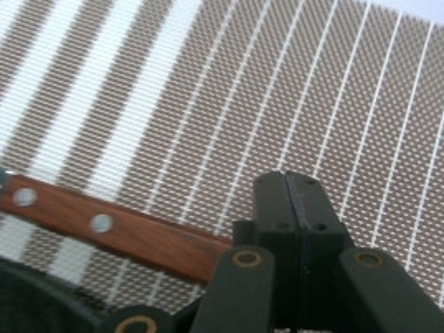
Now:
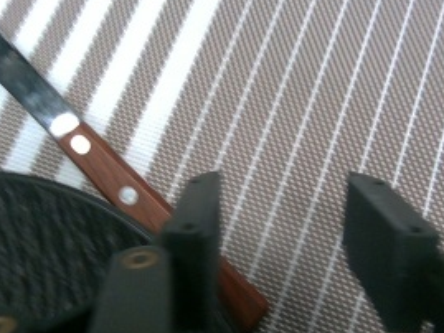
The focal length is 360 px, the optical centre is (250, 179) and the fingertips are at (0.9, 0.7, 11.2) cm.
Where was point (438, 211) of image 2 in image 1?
[422, 254]
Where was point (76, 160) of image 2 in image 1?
[23, 213]
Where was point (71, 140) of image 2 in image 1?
[12, 197]
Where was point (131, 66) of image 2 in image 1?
[80, 119]
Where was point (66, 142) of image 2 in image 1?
[5, 201]
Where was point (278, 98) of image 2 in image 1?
[251, 137]
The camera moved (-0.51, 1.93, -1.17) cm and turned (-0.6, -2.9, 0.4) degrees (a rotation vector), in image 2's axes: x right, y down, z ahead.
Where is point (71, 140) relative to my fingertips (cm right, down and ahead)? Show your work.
In image 1: (12, 197)
Lens distortion: small
With the camera's turn undone = (12, 197) rotated by (0.6, 2.9, -0.4) degrees = (38, 194)
Disparity in y = 194 - 140 = 54 px
Pixels from centre = 194 - 179 = 15 px
Depth = (focal length * move down - pixels from centre * move ahead) / disparity = (360 * 1.93 - 15 * (-1.17)) / 54 = (694.8 - (-17.55)) / 54 = 712.35 / 54 = 13.2 cm
Right of the camera = (x - centre x) * depth / focal length = (71 - 250) * 13.2 / 360 = -6.6 cm
Down from the camera = (y - centre y) * depth / focal length = (140 - 179) * 13.2 / 360 = -1.4 cm
From the fingertips = (right, down, depth) - fingertips = (-6.6, -1.4, 13.2) - (0.9, 0.7, 11.2) = (-7.5, -2.1, 2.0) cm
Between the fingers? no
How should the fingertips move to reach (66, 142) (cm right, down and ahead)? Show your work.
In image 1: (5, 201)
Lens distortion: small
With the camera's turn undone = (5, 201) rotated by (0.6, 2.9, -0.4) degrees = (31, 198)
Disparity in y = 198 - 142 = 56 px
Pixels from centre = 198 - 179 = 19 px
Depth = (focal length * move down - pixels from centre * move ahead) / disparity = (360 * 1.93 - 19 * (-1.17)) / 56 = (694.8 - (-22.23)) / 56 = 717.03 / 56 = 12.8 cm
Right of the camera = (x - centre x) * depth / focal length = (66 - 250) * 12.8 / 360 = -6.5 cm
Down from the camera = (y - centre y) * depth / focal length = (142 - 179) * 12.8 / 360 = -1.3 cm
From the fingertips = (right, down, depth) - fingertips = (-6.5, -1.3, 12.8) - (0.9, 0.7, 11.2) = (-7.4, -2.0, 1.6) cm
Between the fingers? no
